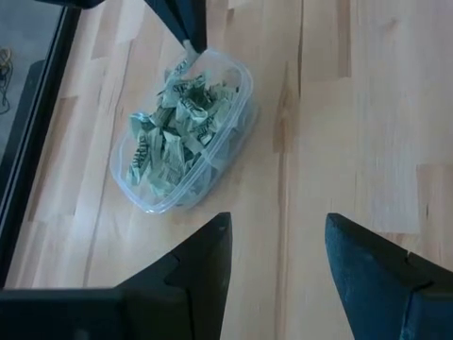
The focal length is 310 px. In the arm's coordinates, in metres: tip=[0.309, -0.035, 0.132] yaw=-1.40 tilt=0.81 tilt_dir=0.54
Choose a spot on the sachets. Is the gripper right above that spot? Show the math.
Sachets: pixel (174, 132)
Where the gripper would land: (331, 263)
Gap right in the image ≈ -0.115 m
Gap up in the image ≈ 0.108 m
Image right, in the arm's axes = (cos(yaw), sin(yaw)) = (cos(-1.40), sin(-1.40)) = (0.170, -0.985)
Image up, in the arm's axes = (-sin(yaw), cos(yaw)) = (0.985, 0.170)
Move = gap right · image right + gap up · image up = -0.115 · (0.170, -0.985) + 0.108 · (0.985, 0.170) = (0.087, 0.132) m
New position = tip + move = (0.309, -0.035) + (0.087, 0.132) = (0.396, 0.097) m
Length of the move = √(0.087² + 0.132²) = 0.158 m
Lined up (within 0.02 m)? 0.158 ≥ 0.02, so no
